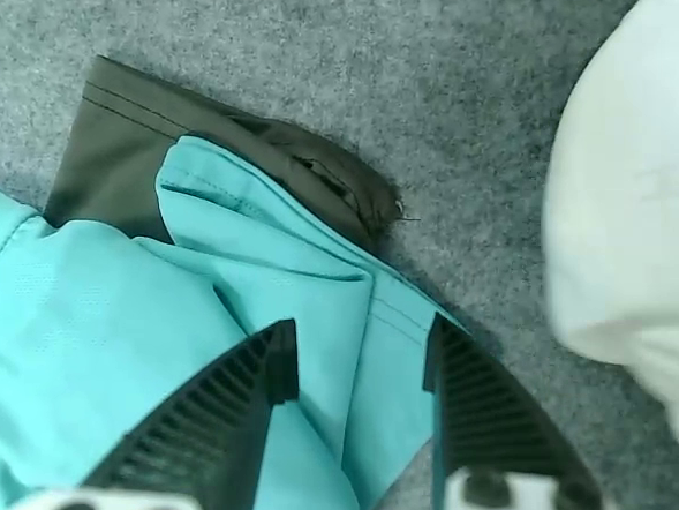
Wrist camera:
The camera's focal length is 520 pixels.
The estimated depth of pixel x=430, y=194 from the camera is 8.0 inches.
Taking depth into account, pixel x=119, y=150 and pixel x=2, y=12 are 2.6 inches apart.
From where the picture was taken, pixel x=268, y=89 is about 7.6 inches away.
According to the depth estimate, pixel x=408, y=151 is 7.8 inches from the camera.
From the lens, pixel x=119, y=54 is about 7.5 inches away.
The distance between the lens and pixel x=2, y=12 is 7.4 inches.
